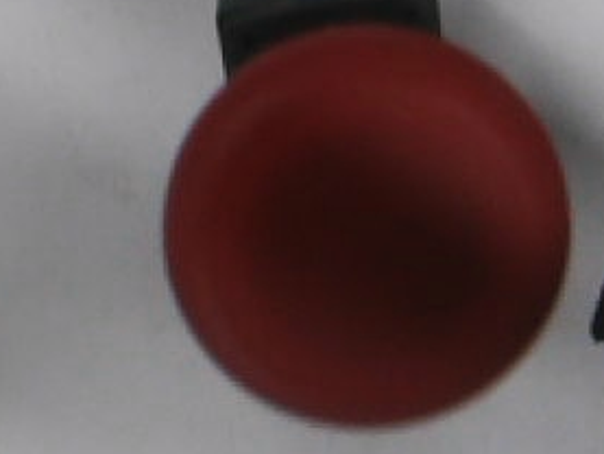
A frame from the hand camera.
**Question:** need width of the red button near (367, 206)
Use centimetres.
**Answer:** 3.8 cm

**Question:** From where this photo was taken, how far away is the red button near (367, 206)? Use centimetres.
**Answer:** 10.0 cm

